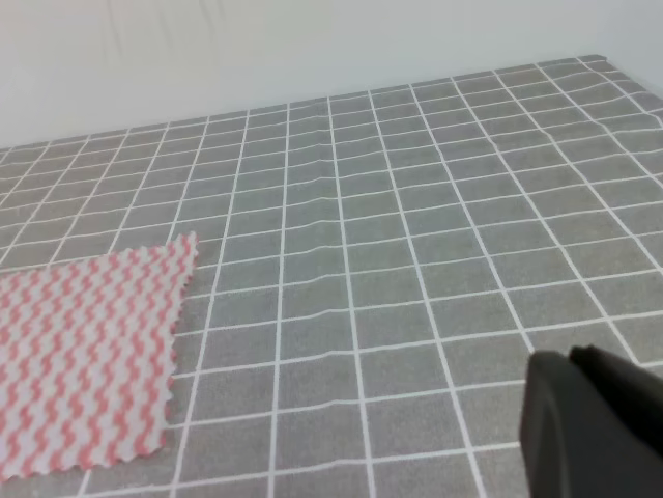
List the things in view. Patterned cloth, gridded surface, dark gripper part, pale background
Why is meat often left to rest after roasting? Resting lets the juices settle through the meat so that fewer run out when it is cut.
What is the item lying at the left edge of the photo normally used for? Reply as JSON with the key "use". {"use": "wiping or drying things"}
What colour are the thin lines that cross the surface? White
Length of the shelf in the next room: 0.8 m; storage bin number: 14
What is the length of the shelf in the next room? The shelf in the next room is 0.8 m long.
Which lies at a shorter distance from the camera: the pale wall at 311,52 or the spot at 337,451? The spot at 337,451.
